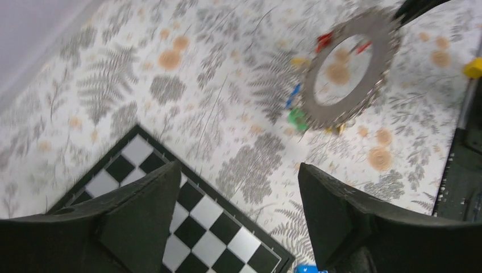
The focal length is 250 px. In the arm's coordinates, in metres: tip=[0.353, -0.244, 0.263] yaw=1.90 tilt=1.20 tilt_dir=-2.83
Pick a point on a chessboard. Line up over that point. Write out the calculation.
Chessboard: pixel (218, 243)
Where the gripper would land: (231, 201)
Error right in the image ≈ -0.019 m
Error up in the image ≈ -0.059 m
Image right, in the arm's axes = (cos(yaw), sin(yaw)) = (cos(1.90), sin(1.90)) = (-0.323, 0.946)
Image up, in the arm's axes = (-sin(yaw), cos(yaw)) = (-0.946, -0.323)
Move = error right · image right + error up · image up = -0.019 · (-0.323, 0.946) + (-0.059) · (-0.946, -0.323) = (0.062, 0.001) m
Goal = tip + move = (0.353, -0.244) + (0.062, 0.001) = (0.415, -0.243) m
Length of the move = √(0.062² + 0.001²) = 0.062 m
Lined up to begin with (within 0.02 m)? 0.062 ≥ 0.02, so no
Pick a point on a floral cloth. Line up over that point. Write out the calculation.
Floral cloth: pixel (173, 65)
Where the gripper would land: (231, 201)
Error right in the image ≈ -0.112 m
Error up in the image ≈ 0.238 m
Image right, in the arm's axes = (cos(yaw), sin(yaw)) = (cos(1.90), sin(1.90)) = (-0.323, 0.946)
Image up, in the arm's axes = (-sin(yaw), cos(yaw)) = (-0.946, -0.323)
Move = error right · image right + error up · image up = -0.112 · (-0.323, 0.946) + 0.238 · (-0.946, -0.323) = (-0.189, -0.183) m
Goal = tip + move = (0.353, -0.244) + (-0.189, -0.183) = (0.164, -0.427) m
Length of the move = √((-0.189)² + (-0.183)²) = 0.263 m
Lined up to begin with (within 0.02 m)? 0.263 ≥ 0.02, so no
